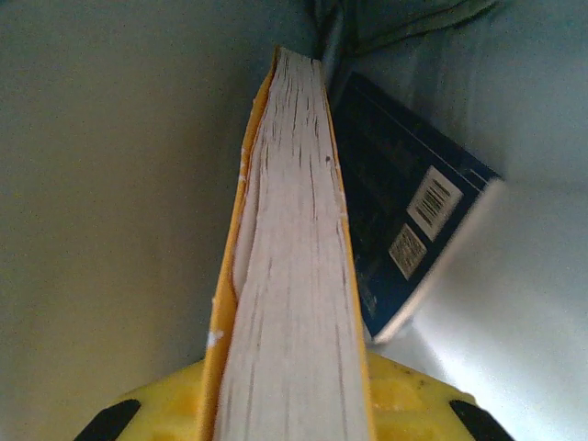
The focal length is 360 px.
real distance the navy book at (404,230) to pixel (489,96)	78 mm
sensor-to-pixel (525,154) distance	147 mm
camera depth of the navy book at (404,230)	203 mm
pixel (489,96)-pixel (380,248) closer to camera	Pixel (489,96)
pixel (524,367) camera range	145 mm
